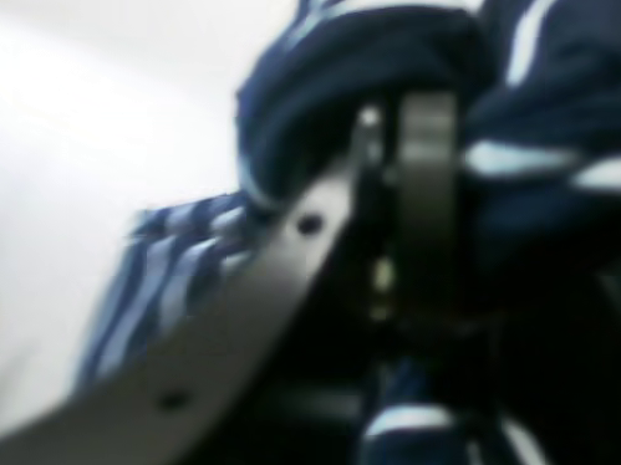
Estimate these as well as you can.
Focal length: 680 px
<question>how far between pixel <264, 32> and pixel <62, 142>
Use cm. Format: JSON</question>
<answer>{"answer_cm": 14.8}</answer>
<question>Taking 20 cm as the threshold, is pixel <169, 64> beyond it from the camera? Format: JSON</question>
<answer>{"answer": true}</answer>
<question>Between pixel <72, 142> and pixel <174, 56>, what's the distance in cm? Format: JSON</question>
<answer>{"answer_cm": 8.1}</answer>
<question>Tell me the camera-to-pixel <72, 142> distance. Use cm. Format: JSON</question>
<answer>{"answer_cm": 44.8}</answer>
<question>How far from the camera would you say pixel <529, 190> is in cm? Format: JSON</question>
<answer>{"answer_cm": 8.3}</answer>
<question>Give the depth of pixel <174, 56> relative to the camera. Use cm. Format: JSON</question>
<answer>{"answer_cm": 42.6}</answer>
